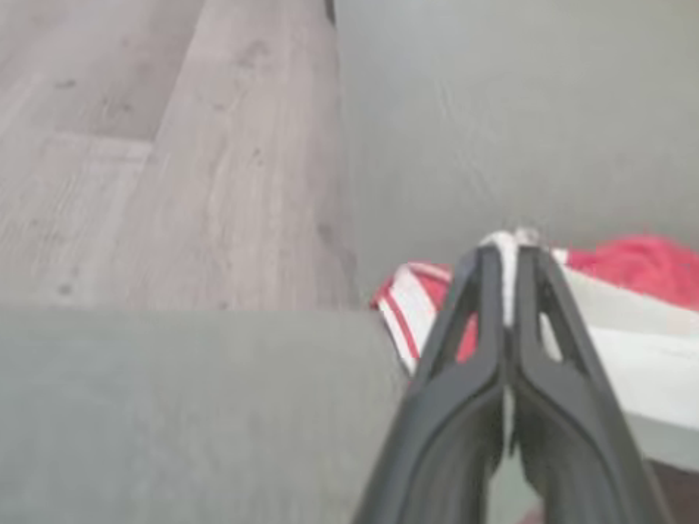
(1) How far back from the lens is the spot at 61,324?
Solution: roughly 30.4 cm
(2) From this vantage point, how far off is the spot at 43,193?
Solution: roughly 96.5 cm
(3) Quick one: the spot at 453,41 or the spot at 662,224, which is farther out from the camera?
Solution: the spot at 453,41
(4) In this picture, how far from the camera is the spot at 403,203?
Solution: roughly 58.0 cm
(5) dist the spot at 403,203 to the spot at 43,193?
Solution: roughly 56.5 cm
